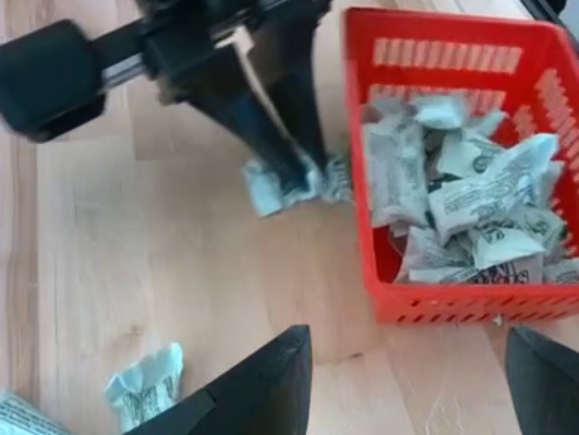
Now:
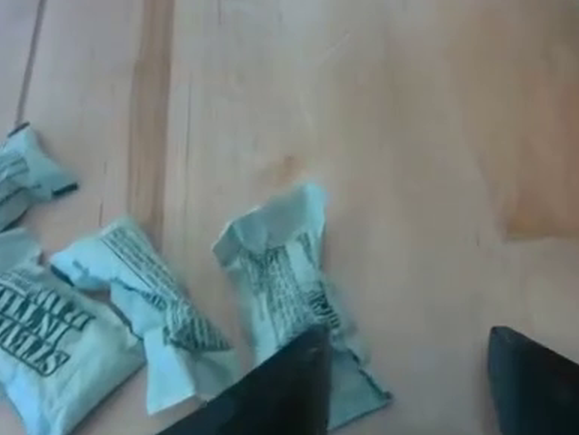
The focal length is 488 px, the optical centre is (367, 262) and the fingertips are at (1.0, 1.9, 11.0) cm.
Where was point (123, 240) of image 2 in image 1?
[10, 409]
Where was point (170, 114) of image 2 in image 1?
[39, 299]
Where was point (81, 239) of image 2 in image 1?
out of view
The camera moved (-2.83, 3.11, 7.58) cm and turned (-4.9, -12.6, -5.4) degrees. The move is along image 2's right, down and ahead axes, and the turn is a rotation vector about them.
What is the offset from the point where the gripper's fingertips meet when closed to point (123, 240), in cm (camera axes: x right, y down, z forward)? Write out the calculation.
Match in image 1: (10, 409)
Lens distortion: small
Corrected for the turn = (10, 409) rotated by (4.9, 12.6, 5.4) degrees = (150, 325)
Shift in y = 325 - 240 = 85 px
Pixels from centre = 325 - 262 = 63 px
Depth = (focal length × move down - pixels from centre × move ahead) / shift = (488 × 3.11 - 63 × 7.58) / 85 = (1517.68 - 477.54) / 85 = 1040.14 / 85 = 12.2 cm
Right of the camera = (x - centre x) × depth / focal length = (123 - 367) × 12.2 / 488 = -6.1 cm
Down from the camera = (y - centre y) × depth / focal length = (240 - 262) × 12.2 / 488 = -0.5 cm
Offset = (right, down, depth) - fingertips = (-6.1, -0.5, 12.2) - (1.0, 1.9, 11.0) = (-7.1, -2.4, 1.2) cm
Is that point where the fingertips would close? no
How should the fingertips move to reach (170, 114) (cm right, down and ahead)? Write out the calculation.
Match in image 1: (39, 299)
Lens distortion: small
Corrected for the turn = (39, 299) rotated by (4.9, 12.6, 5.4) degrees = (177, 232)
Shift in y = 232 - 114 = 118 px
Pixels from centre = 232 - 262 = -30 px
Depth = (focal length × move down - pixels from centre × move ahead) / shift = (488 × 3.11 - (-30) × 7.58) / 118 = (1517.68 - (-227.4)) / 118 = 1745.08 / 118 = 14.8 cm
Right of the camera = (x - centre x) × depth / focal length = (170 - 367) × 14.8 / 488 = -6.0 cm
Down from the camera = (y - centre y) × depth / focal length = (114 - 262) × 14.8 / 488 = -4.5 cm
Offset = (right, down, depth) - fingertips = (-6.0, -4.5, 14.8) - (1.0, 1.9, 11.0) = (-7.0, -6.4, 3.8) cm
Is that point where the fingertips would close? no
